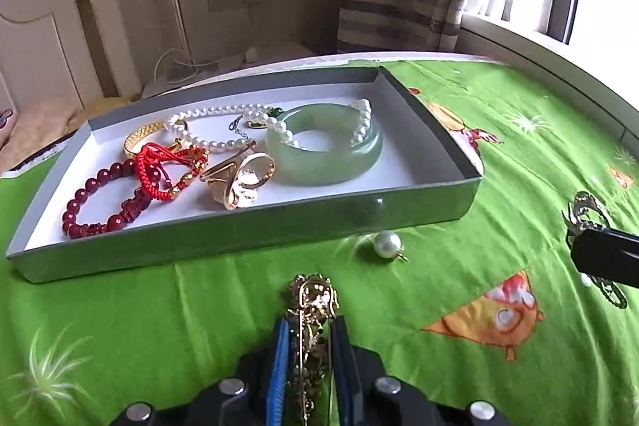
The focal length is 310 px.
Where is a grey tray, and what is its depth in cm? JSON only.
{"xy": [230, 228], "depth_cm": 14.0}
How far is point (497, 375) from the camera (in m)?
0.11
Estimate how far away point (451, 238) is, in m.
0.16
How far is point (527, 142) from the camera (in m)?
0.22
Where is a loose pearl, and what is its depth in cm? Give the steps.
Position in the image: (387, 244)
Opposite edges: (388, 230), (389, 261)
Size in the image = sqrt((389 - 388)**2 + (261 - 230)**2) = 31 px
True size ~ 1.5 cm
Depth = focal length * true size / size in the image = 310 * 1.5 / 31 = 15.0 cm
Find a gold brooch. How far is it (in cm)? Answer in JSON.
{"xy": [311, 324], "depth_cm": 12.8}
